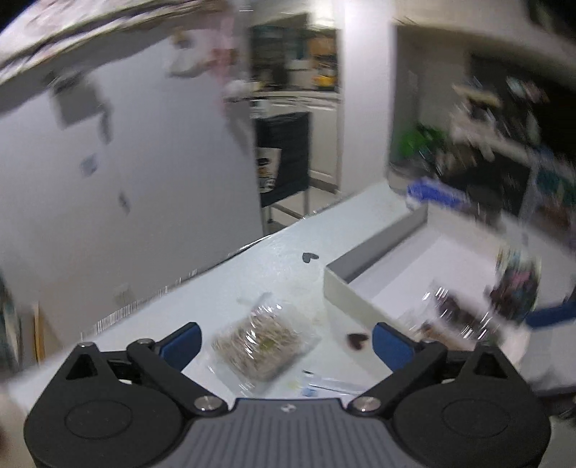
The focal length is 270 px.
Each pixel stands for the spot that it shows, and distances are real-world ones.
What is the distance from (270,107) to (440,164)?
164.3cm

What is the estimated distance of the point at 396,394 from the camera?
0.062 m

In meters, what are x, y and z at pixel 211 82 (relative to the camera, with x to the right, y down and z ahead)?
(-0.275, -0.652, 0.783)

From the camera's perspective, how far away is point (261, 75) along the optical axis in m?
2.617

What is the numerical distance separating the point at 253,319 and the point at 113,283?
33.69 inches

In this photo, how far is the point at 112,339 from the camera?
11.97 inches

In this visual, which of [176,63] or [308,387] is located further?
[176,63]

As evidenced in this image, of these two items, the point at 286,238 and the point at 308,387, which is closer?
the point at 308,387

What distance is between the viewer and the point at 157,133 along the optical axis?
759 millimetres

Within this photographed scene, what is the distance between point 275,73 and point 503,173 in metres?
2.425

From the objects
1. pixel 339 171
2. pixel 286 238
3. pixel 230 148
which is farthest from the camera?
pixel 339 171

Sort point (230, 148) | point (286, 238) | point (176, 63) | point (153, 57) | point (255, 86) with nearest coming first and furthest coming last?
point (286, 238) < point (153, 57) < point (176, 63) < point (230, 148) < point (255, 86)

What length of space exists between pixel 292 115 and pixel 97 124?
922 millimetres

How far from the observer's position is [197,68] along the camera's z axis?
0.716 meters

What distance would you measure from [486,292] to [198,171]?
97.3 centimetres

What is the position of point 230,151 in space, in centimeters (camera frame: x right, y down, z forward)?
(-22.7, -44.9, 99.6)

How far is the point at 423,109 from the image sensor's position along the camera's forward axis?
5.636ft

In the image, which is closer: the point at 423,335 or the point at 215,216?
the point at 423,335

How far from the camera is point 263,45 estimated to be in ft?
7.729

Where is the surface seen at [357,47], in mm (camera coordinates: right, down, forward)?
(483, -1495, 1363)

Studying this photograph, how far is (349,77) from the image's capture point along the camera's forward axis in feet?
5.104

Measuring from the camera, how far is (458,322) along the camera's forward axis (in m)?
0.294

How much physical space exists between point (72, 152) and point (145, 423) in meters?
0.911
